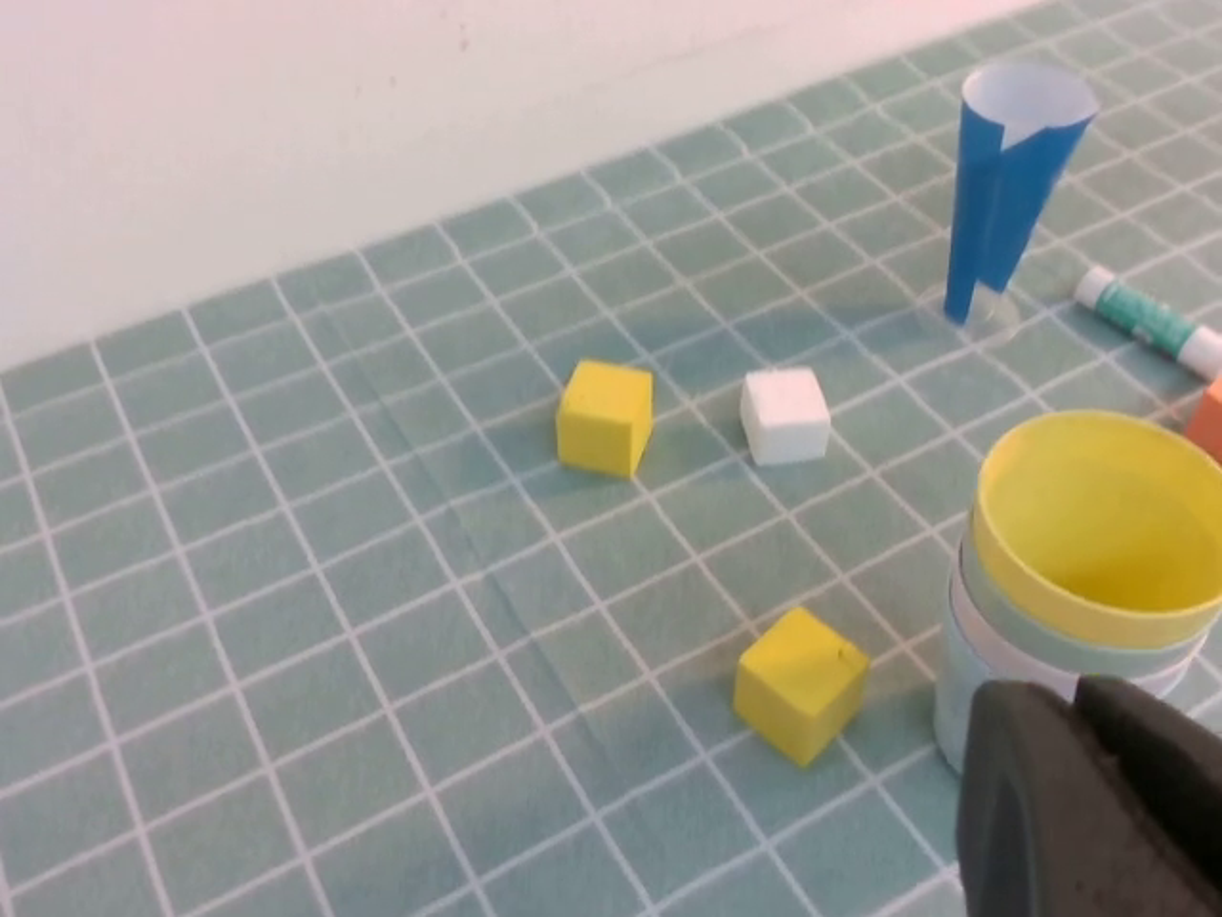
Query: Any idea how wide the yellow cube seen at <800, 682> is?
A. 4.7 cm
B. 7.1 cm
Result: A. 4.7 cm
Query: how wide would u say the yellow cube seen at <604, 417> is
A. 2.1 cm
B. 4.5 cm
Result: B. 4.5 cm
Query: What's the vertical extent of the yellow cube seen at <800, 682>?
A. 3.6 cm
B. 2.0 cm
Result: A. 3.6 cm
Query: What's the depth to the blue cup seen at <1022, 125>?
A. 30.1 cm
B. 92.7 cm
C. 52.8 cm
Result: C. 52.8 cm
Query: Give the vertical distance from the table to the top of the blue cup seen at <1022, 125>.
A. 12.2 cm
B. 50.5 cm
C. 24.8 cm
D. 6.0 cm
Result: A. 12.2 cm
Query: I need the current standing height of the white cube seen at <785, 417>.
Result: 3.0 cm
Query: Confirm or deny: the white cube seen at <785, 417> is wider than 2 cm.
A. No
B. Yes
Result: B. Yes
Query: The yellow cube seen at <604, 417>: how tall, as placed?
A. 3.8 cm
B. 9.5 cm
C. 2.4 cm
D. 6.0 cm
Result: A. 3.8 cm
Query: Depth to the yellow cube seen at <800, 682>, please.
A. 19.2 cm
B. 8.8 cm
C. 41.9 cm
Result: C. 41.9 cm
